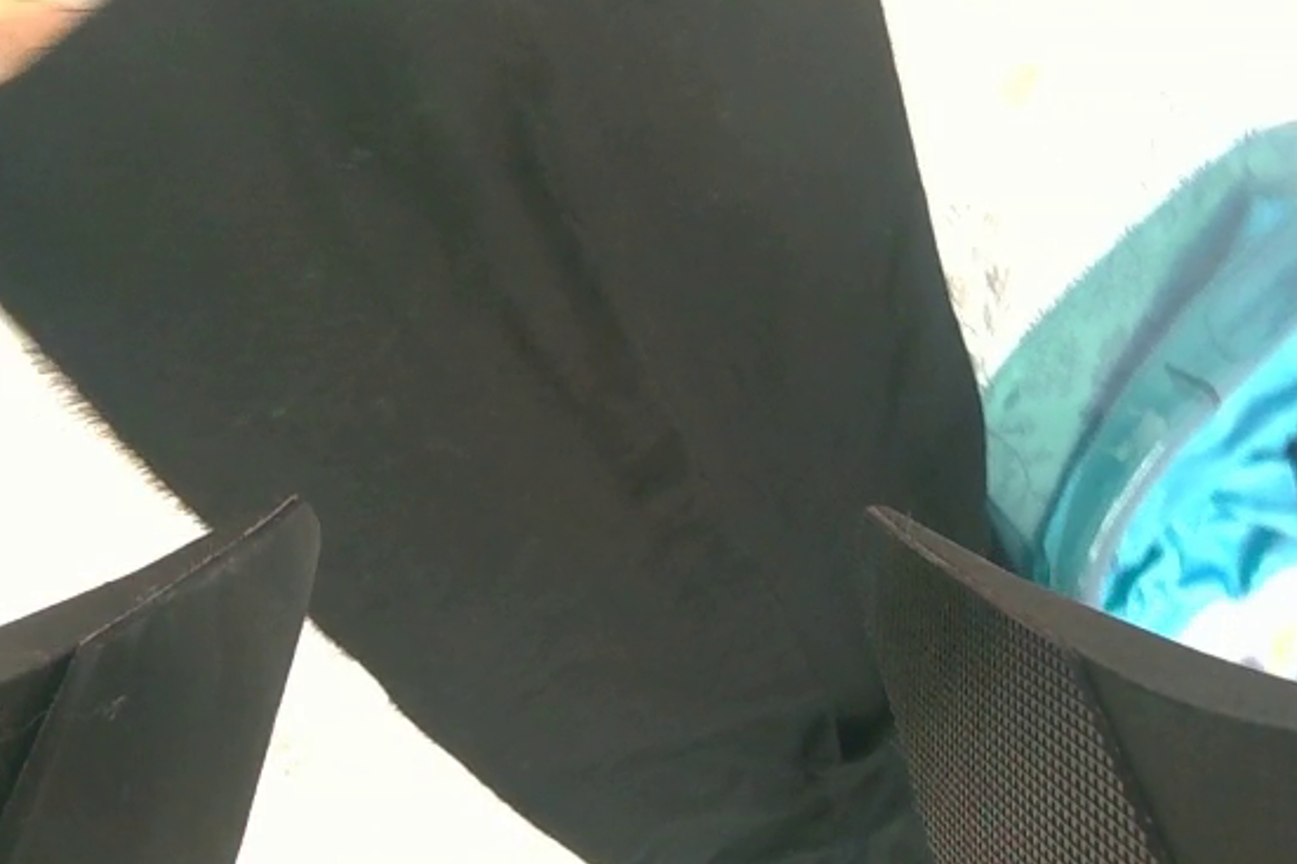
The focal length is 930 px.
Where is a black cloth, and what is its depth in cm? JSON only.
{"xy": [471, 203], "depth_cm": 23.1}
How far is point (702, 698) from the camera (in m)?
0.382
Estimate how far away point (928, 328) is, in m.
0.320
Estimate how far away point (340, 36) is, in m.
0.199
